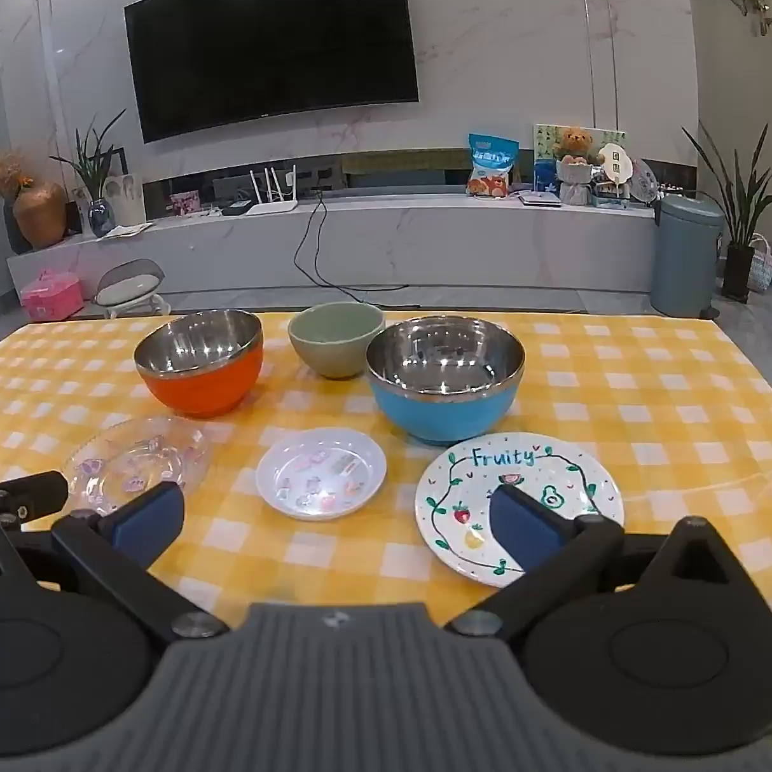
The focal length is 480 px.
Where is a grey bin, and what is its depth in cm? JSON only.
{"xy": [690, 225], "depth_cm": 115.6}
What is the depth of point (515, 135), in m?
1.584
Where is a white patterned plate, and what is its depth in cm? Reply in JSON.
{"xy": [556, 472], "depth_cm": 32.4}
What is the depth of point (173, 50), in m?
1.562
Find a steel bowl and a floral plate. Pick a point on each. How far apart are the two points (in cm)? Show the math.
Steel bowl: at (442, 377), depth: about 39.8 cm
Floral plate: at (139, 454), depth: about 40.2 cm
Difference across the image: about 27.7 cm
Depth difference = 40.2 - 39.8 = 0.4 cm
Distance = sqrt(difference across the image^2 + depth difference^2) = sqrt(27.7^2 + 0.4^2) = 27.7 cm
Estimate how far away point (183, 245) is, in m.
1.865
